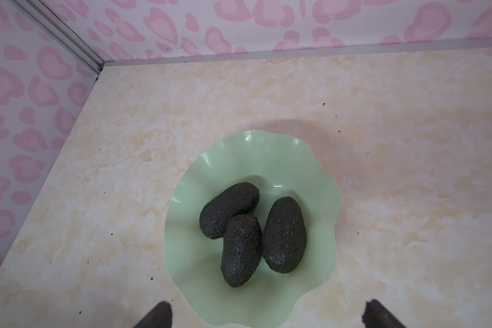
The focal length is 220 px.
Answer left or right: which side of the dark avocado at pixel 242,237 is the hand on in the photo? right
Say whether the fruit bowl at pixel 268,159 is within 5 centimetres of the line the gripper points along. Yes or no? yes
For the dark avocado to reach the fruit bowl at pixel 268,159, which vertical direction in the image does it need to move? up
